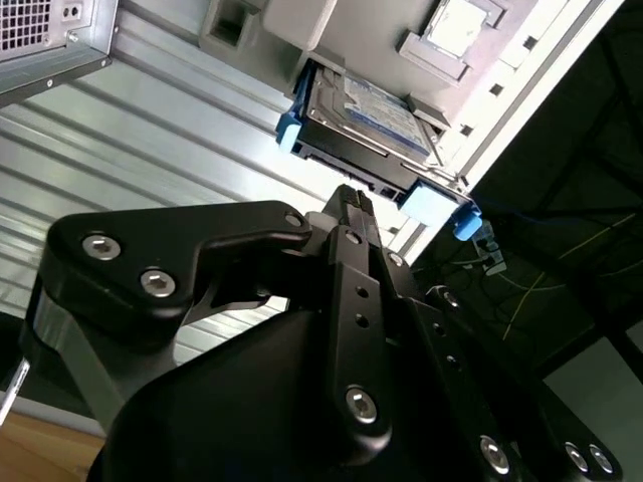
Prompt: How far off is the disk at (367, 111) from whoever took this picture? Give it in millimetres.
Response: About 245 millimetres.

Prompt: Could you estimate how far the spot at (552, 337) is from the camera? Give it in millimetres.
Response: About 1624 millimetres.

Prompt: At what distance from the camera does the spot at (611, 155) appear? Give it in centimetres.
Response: About 117.6 centimetres.

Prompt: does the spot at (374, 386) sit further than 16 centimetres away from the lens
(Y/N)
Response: N.

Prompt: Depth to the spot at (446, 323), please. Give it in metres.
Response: About 0.100 metres.

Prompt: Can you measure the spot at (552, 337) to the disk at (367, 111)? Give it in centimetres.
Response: About 173.2 centimetres.

